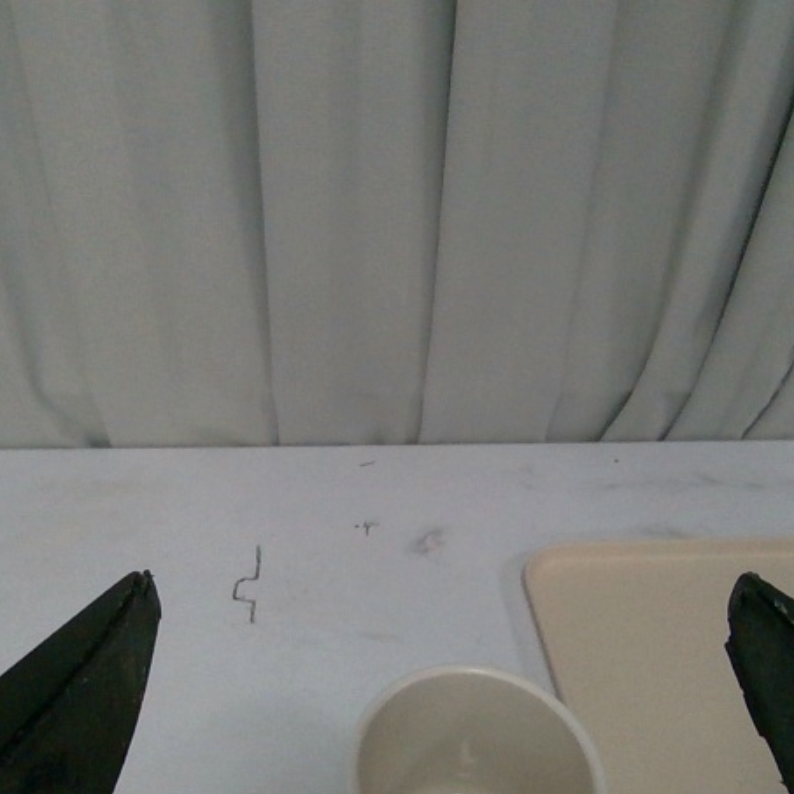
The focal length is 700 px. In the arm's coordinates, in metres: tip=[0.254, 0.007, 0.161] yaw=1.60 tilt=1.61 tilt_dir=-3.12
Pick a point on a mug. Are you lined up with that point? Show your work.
Mug: at (475, 756)
Spot straight below the gripper: below the picture
Gap right in the picture ≈ 0.049 m
Gap up in the picture ≈ 0.139 m
Picture right, in the arm's axes = (cos(yaw), sin(yaw)) = (cos(1.60), sin(1.60)) = (-0.029, 1.000)
Picture up, in the arm's axes = (-sin(yaw), cos(yaw)) = (-1.000, -0.029)
Move = gap right × picture right + gap up × picture up = 0.049 × (-0.029, 1.000) + 0.139 × (-1.000, -0.029) = (-0.140, 0.045) m
Target = tip + move = (0.254, 0.007) + (-0.140, 0.045) = (0.114, 0.052) m
Distance to move = √((-0.140)² + 0.045²) = 0.147 m
Lined up (within 0.02 m)? 0.147 ≥ 0.02, so no
